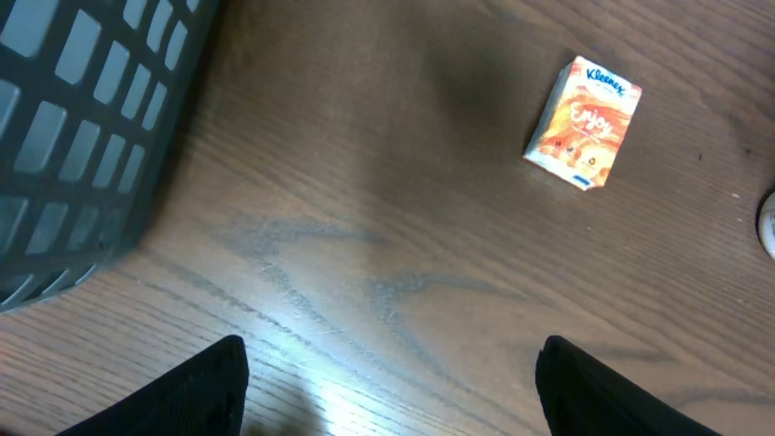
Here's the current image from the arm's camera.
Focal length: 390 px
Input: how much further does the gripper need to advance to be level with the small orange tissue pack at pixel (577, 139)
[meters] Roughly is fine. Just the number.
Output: 0.17
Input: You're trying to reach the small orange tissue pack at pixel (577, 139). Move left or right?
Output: right
